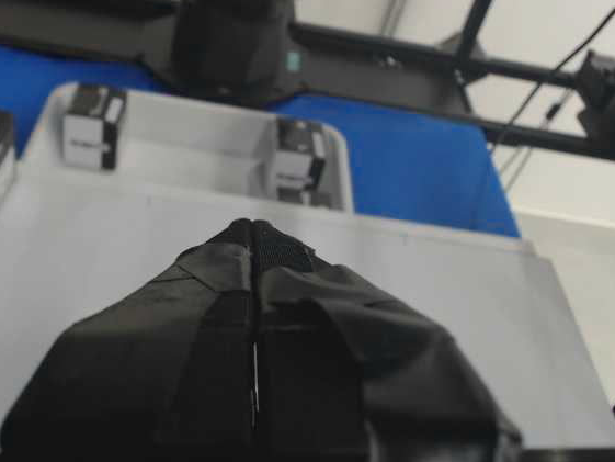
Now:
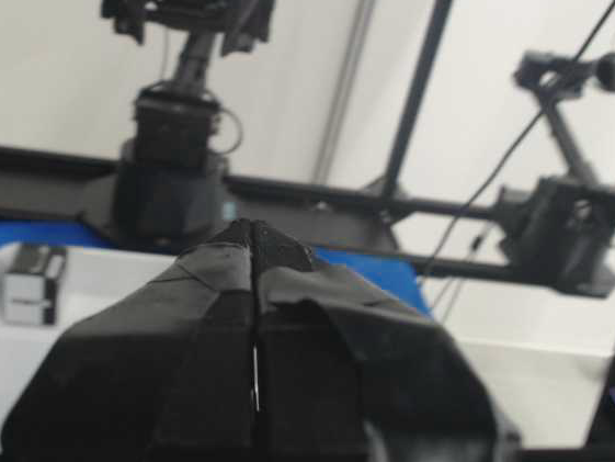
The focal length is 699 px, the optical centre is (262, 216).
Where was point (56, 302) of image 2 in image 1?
[116, 147]
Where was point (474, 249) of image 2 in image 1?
[549, 117]
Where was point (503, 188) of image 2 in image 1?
[590, 52]
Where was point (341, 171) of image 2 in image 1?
[413, 22]
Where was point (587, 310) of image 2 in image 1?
out of view
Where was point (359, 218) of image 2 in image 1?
[430, 77]
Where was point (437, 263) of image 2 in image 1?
[514, 131]
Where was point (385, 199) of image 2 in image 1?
[460, 58]
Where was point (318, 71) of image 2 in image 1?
out of view
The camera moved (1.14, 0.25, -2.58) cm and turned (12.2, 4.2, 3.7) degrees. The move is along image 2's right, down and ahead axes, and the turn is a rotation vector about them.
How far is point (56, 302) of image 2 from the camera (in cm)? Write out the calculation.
In image 1: (116, 147)
Lens distortion: small
With the camera's turn undone = (116, 147) rotated by (-12.2, -4.2, -3.7) degrees = (61, 308)
Disparity in y = 308 - 302 = 6 px, too small to triangulate
Depth ≈ 64.7 cm
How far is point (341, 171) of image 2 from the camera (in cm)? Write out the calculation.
In image 1: (413, 22)
Lens distortion: small
With the camera's turn undone = (413, 22) rotated by (-12.2, -4.2, -3.7) degrees = (348, 170)
Disparity in x = 348 - 341 = 7 px, too small to triangulate
Depth ≈ 161.2 cm
